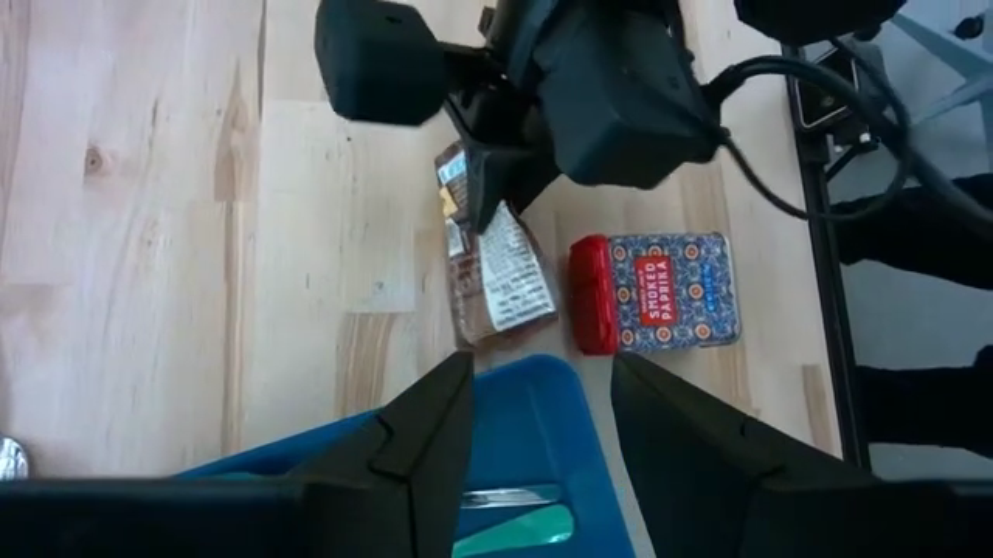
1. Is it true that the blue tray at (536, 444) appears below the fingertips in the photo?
Yes
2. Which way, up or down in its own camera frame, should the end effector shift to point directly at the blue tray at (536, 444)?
down
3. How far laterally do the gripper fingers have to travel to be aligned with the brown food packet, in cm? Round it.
1 to the left
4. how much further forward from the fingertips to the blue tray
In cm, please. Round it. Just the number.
14
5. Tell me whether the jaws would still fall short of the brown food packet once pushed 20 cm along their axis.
No
